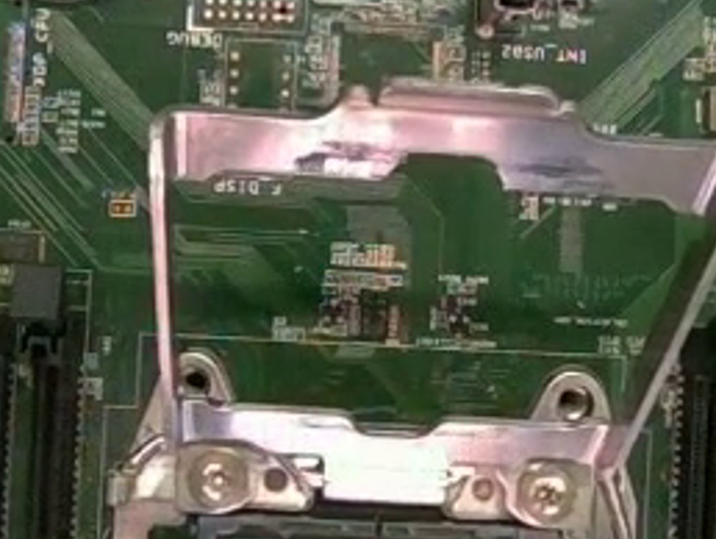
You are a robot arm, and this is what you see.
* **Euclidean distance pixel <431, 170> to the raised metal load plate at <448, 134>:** 0.6 centimeters
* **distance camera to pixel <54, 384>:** 15.7 centimeters
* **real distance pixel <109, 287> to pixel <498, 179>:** 5.9 centimeters
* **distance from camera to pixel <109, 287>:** 16.0 centimeters
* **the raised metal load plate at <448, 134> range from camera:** 15.8 centimeters
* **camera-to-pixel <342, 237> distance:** 16.2 centimeters
